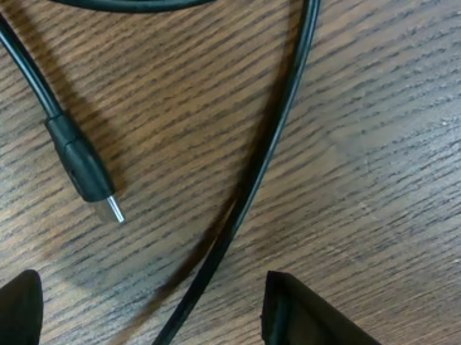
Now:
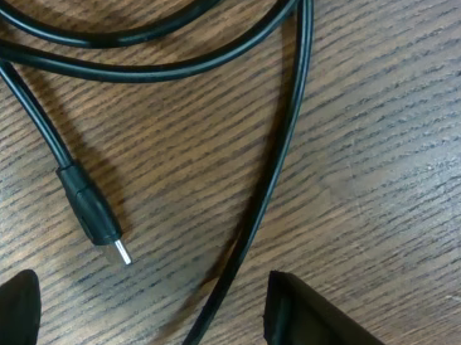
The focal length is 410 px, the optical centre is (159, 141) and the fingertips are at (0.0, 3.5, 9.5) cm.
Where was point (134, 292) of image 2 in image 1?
[128, 253]
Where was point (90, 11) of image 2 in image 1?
out of view
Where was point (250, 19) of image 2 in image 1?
out of view
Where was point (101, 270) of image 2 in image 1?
[93, 229]
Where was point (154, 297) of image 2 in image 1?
[149, 259]
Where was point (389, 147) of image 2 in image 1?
[402, 101]
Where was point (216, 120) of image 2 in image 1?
[216, 68]
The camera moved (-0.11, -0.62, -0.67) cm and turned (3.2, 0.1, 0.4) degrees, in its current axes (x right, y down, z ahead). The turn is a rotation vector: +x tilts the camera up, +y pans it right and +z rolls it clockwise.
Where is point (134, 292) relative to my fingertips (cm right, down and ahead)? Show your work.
Match in image 1: (128, 253)
Lens distortion: small
With the camera's turn undone = (128, 253) rotated by (-3.2, -0.1, -0.4) degrees = (128, 278)
Shift in y = 278 - 292 = -14 px
Pixels from centre = 278 - 141 = 137 px
Depth = (focal length * move down - pixels from centre * move ahead) / shift = (410 * (-0.62) - 137 * (-0.67)) / (-14) = (-254.2 - (-91.79)) / (-14) = -162.41 / (-14) = 11.6 cm
Right of the camera = (x - centre x) * depth / focal length = (134 - 159) * 11.6 / 410 = -0.7 cm
Down from the camera = (y - centre y) * depth / focal length = (292 - 141) * 11.6 / 410 = 4.3 cm
Offset = (right, down, depth) - fingertips = (-0.7, 4.3, 11.6) - (0.0, 3.5, 9.5) = (-0.7, 0.8, 2.1) cm
Between the fingers? no
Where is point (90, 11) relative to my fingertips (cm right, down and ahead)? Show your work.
Match in image 1: out of view, so can't triangulate
Depth ≈ 9.4 cm
Right of the camera = (x - centre x) * depth / focal length = (90 - 159) * 9.4 / 410 = -1.6 cm
Down from the camera = (y - centre y) * depth / focal length = (11 - 141) * 9.4 / 410 = -3.0 cm
Offset = (right, down, depth) - fingertips = (-1.6, -3.0, 9.4) - (0.0, 3.5, 9.5) = (-1.6, -6.5, -0.1) cm
Between the fingers? no
